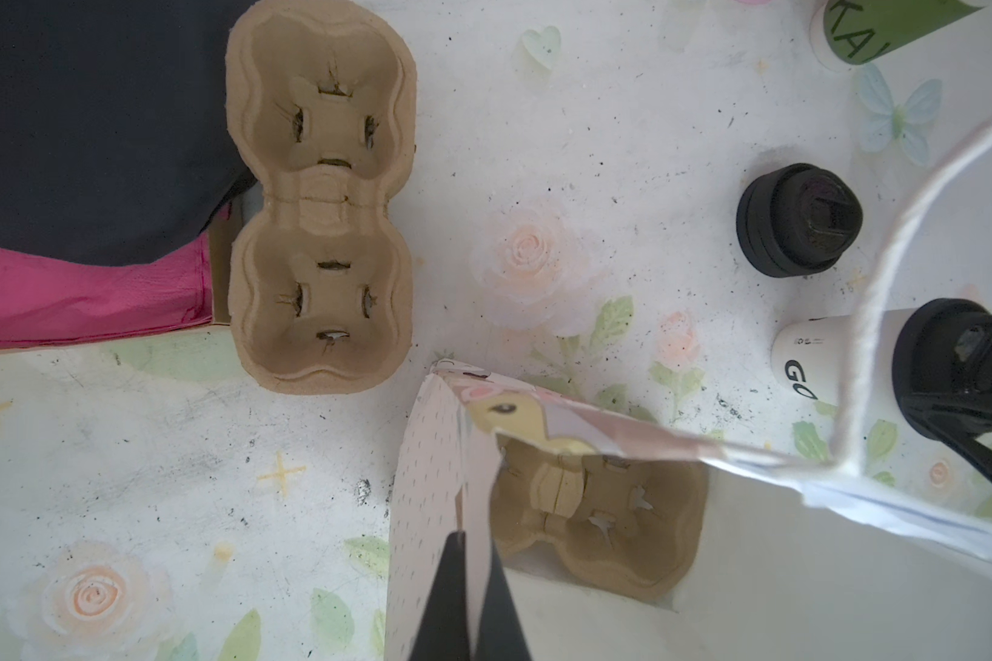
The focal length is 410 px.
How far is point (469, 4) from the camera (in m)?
0.325
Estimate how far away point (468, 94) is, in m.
0.324
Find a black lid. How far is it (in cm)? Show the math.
Location: (798, 214)
Edge pixels: (781, 169), (816, 272)
Size in pixels = sqrt((816 - 781)^2 + (272 - 169)^2) = 109 px
Actual size: about 8.6 cm
Distance = focal length * actual size / size in pixels = 410 * 8.6 / 109 = 32.3 cm
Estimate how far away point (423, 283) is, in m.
0.317
